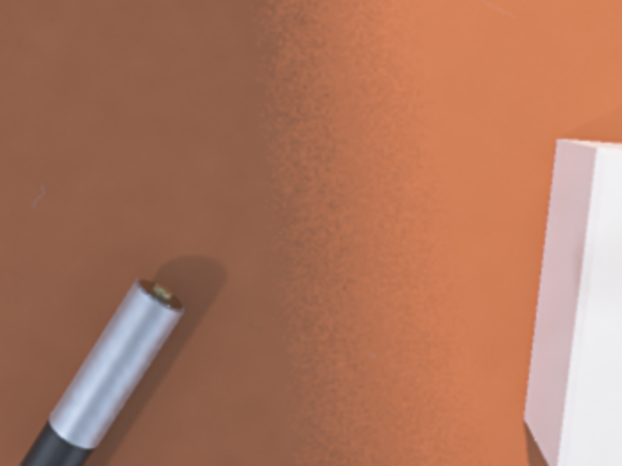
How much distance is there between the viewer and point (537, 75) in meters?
0.182

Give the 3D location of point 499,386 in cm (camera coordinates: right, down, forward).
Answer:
(3.5, 2.8, 19.0)

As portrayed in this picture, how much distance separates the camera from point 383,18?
0.595ft

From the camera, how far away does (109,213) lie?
188 millimetres

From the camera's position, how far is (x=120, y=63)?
18.4 centimetres

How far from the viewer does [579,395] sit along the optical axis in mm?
156

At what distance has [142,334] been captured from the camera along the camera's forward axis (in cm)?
18.0

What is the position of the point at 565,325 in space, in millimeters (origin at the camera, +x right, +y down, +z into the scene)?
(40, 15, 162)

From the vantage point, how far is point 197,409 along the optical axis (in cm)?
19.3

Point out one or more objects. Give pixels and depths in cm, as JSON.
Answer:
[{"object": "battery", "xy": [99, 390], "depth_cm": 18.2}]

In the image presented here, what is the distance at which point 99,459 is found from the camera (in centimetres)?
19.5
